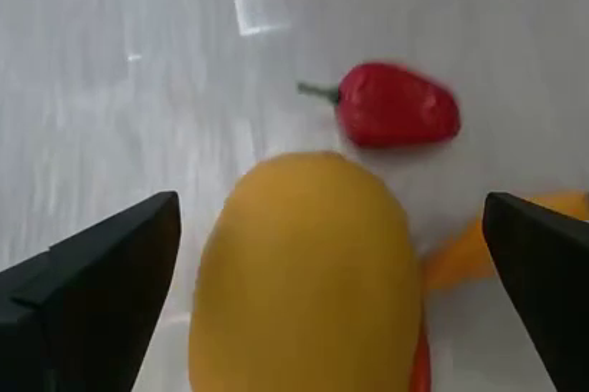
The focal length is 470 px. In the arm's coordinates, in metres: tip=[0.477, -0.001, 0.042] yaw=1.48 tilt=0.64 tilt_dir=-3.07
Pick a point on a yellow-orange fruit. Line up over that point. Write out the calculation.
Yellow-orange fruit: at (308, 285)
Spot straight below the gripper: (338, 219)
Gap right in the picture ~ -0.007 m
Gap up in the picture ~ -0.015 m
Picture right, in the arm's axes = (cos(yaw), sin(yaw)) = (cos(1.48), sin(1.48)) = (0.091, 0.996)
Picture up, in the arm's axes = (-sin(yaw), cos(yaw)) = (-0.996, 0.091)
Move = gap right * picture right + gap up * picture up = -0.007 * (0.091, 0.996) + (-0.015) * (-0.996, 0.091) = (0.014, -0.008) m
Target = tip + move = (0.477, -0.001) + (0.014, -0.008) = (0.491, -0.009) m
Length of the move = sqrt(0.014**2 + (-0.008)**2) = 0.016 m
Lined up already (within 0.02 m)? 0.016 < 0.02, so yes
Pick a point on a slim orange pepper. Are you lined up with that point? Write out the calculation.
Slim orange pepper: at (462, 260)
Spot straight below the gripper: (338, 219)
Gap right in the picture ~ 0.033 m
Gap up in the picture ~ -0.009 m
Picture right, in the arm's axes = (cos(yaw), sin(yaw)) = (cos(1.48), sin(1.48)) = (0.091, 0.996)
Picture up, in the arm's axes = (-sin(yaw), cos(yaw)) = (-0.996, 0.091)
Move = gap right * picture right + gap up * picture up = 0.033 * (0.091, 0.996) + (-0.009) * (-0.996, 0.091) = (0.012, 0.032) m
Target = tip + move = (0.477, -0.001) + (0.012, 0.032) = (0.489, 0.031) m
Length of the move = sqrt(0.012**2 + 0.032**2) = 0.034 m
Lined up (within 0.02 m)? 0.034 >= 0.02, so no
